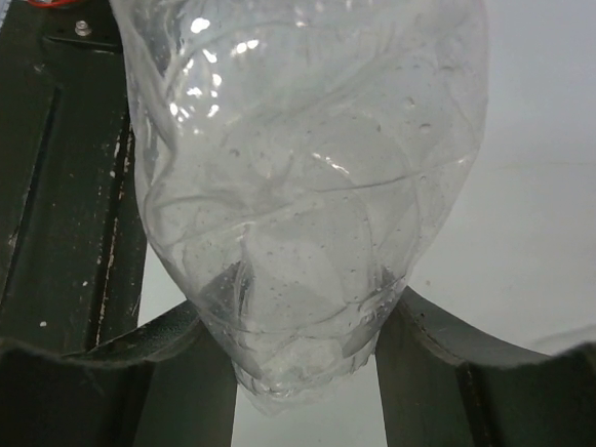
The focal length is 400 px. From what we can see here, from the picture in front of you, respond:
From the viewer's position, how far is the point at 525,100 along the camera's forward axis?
489mm

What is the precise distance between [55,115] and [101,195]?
0.288ft

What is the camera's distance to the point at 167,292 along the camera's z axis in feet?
1.057

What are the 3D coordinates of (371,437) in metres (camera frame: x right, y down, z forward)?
(0.057, 0.166, 0.306)

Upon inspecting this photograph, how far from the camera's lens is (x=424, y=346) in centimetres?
7.5

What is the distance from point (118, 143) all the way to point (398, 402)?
0.342 m

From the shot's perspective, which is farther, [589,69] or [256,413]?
[589,69]

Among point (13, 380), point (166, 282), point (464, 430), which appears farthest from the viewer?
point (166, 282)

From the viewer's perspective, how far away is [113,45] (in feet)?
1.296

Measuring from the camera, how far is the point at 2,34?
37.7 centimetres

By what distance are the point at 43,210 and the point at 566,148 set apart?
55.3cm

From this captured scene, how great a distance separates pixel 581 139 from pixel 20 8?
63.1 centimetres

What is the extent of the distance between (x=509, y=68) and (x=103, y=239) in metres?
0.512

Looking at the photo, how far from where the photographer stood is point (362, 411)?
0.312 meters

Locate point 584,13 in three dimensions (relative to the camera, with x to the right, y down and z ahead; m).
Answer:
(0.431, -0.316, 0.586)

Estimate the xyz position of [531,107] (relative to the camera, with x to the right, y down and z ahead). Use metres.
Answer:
(0.291, -0.145, 0.487)

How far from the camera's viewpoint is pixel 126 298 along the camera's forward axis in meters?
0.314

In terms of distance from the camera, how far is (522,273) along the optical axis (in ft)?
1.280

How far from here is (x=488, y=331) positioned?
0.359 metres

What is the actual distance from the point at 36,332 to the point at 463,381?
0.321 metres

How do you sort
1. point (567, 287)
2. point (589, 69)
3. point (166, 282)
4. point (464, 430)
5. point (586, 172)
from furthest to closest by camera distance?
point (589, 69) > point (586, 172) > point (567, 287) > point (166, 282) > point (464, 430)

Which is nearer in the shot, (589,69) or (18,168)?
(18,168)

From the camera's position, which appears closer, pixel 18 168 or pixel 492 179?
pixel 18 168
